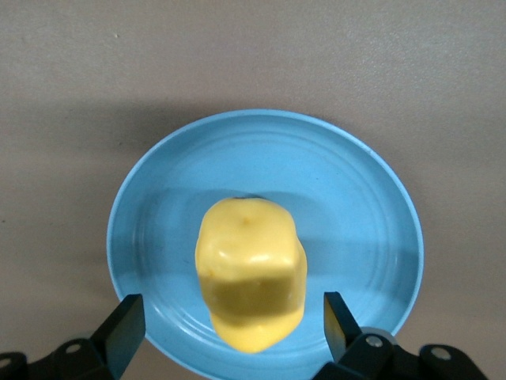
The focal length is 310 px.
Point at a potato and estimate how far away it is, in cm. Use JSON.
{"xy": [251, 272], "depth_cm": 16.7}
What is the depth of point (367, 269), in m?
0.204
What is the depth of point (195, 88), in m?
0.188
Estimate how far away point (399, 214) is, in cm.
18.3
